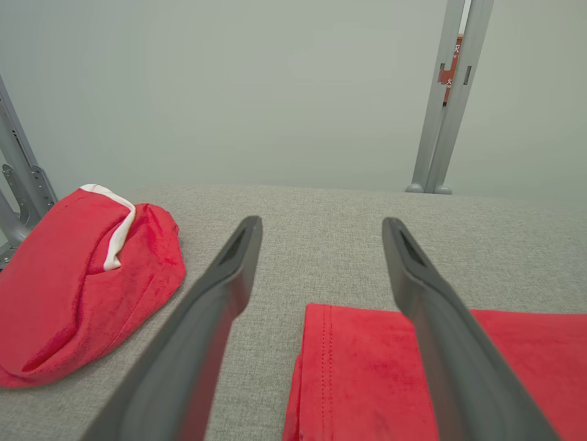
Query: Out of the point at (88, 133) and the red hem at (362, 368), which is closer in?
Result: The red hem at (362, 368) is closer.
